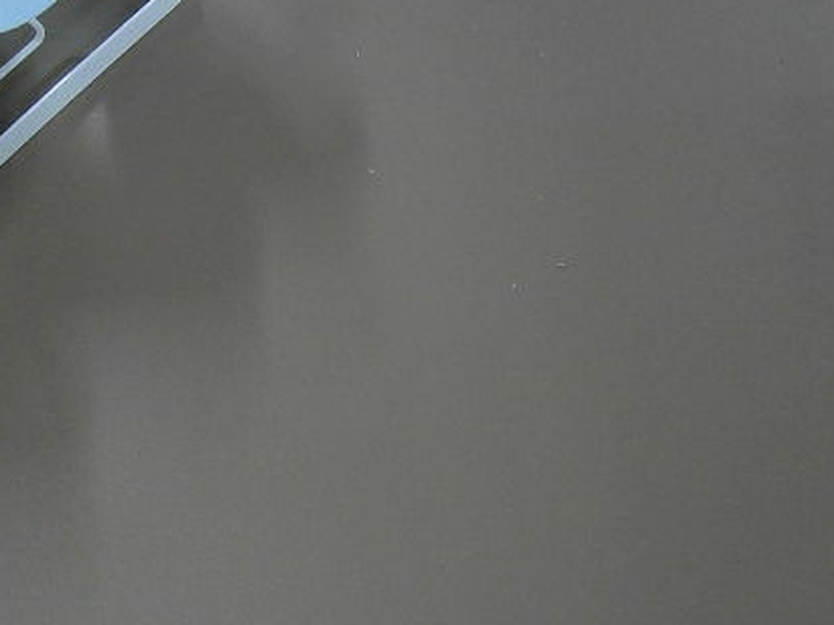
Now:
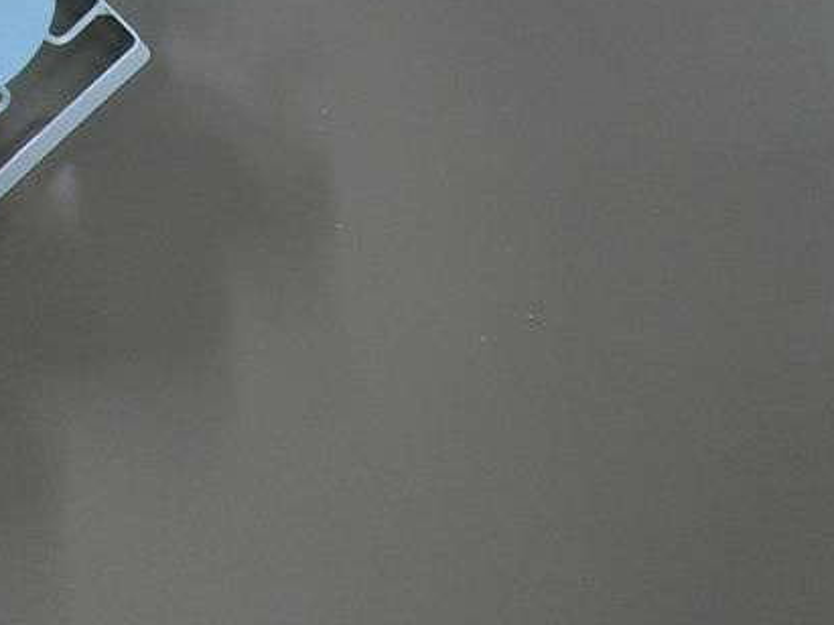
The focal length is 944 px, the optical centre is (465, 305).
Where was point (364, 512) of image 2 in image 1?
[390, 455]
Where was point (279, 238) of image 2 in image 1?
[310, 181]
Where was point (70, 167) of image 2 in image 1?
[102, 105]
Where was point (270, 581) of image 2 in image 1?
[296, 521]
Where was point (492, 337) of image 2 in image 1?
[522, 285]
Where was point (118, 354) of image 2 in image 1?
[148, 293]
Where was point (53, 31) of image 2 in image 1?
out of view
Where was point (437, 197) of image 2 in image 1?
[470, 143]
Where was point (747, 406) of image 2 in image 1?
[779, 359]
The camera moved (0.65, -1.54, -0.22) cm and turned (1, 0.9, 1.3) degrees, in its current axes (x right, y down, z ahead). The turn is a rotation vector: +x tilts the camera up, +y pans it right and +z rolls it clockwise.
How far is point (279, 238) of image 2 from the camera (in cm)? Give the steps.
Match in image 1: (310, 181)
Lens distortion: small
Corrected for the turn = (310, 181) rotated by (-1, -0.9, -1.3) degrees = (292, 201)
Parallax in y = 201 − 238 = -37 px
Pixels from centre = 201 − 305 = -104 px
Depth = (focal length × move down − pixels from centre × move ahead) / parallax = (944 × (-1.54) − (-104) × (-0.22)) / (-37) = (-1453.76 − 22.88) / (-37) = -1476.64 / (-37) = 39.9 cm
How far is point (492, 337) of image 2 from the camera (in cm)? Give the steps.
Match in image 1: (522, 285)
Lens distortion: small
Corrected for the turn = (522, 285) rotated by (-1, -0.9, -1.3) degrees = (507, 300)
Parallax in y = 300 − 337 = -37 px
Pixels from centre = 300 − 305 = -5 px
Depth = (focal length × move down − pixels from centre × move ahead) / parallax = (944 × (-1.54) − (-5) × (-0.22)) / (-37) = (-1453.76 − 1.1) / (-37) = -1454.86 / (-37) = 39.3 cm
